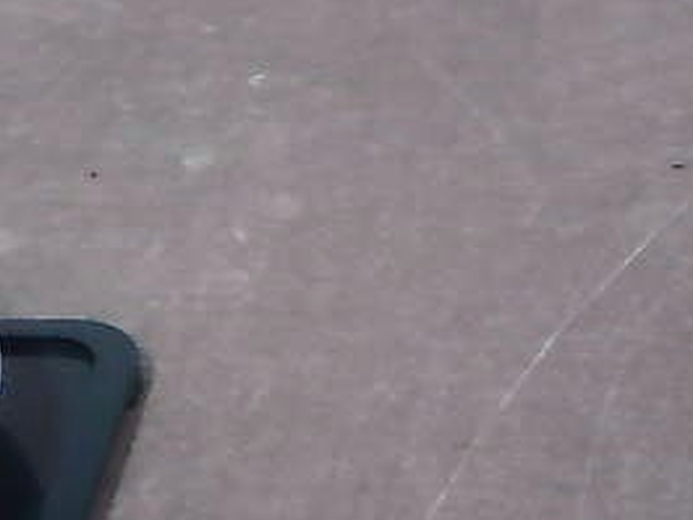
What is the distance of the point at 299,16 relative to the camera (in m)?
0.616

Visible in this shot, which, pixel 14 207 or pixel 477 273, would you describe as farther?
pixel 14 207

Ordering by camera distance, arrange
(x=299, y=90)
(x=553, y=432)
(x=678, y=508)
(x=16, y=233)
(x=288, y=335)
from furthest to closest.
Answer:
1. (x=299, y=90)
2. (x=16, y=233)
3. (x=288, y=335)
4. (x=553, y=432)
5. (x=678, y=508)

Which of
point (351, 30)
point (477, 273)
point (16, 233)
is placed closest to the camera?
point (477, 273)

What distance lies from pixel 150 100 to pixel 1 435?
0.777 feet

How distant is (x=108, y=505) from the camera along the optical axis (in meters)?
0.302

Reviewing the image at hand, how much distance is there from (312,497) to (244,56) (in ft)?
1.038

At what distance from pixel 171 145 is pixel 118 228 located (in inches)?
2.82

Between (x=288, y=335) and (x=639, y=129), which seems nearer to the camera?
(x=288, y=335)

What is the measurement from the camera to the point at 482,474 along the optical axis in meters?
0.309

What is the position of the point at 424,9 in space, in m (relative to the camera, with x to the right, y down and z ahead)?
(0.041, -0.129, 0.623)

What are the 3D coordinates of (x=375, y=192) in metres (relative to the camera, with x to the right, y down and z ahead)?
(0.011, -0.026, 0.449)

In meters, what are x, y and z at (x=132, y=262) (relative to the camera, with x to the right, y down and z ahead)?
(-0.074, 0.001, 0.409)

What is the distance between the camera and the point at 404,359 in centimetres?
35.5

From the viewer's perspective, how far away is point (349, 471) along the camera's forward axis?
1.020 feet

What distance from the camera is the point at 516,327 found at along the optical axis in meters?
0.368

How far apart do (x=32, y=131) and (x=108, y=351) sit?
7.31 inches

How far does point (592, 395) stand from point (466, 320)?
5.2 centimetres

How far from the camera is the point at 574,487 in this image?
0.994 feet

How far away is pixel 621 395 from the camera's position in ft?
1.102

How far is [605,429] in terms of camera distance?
32.3 cm

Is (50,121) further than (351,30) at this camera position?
No
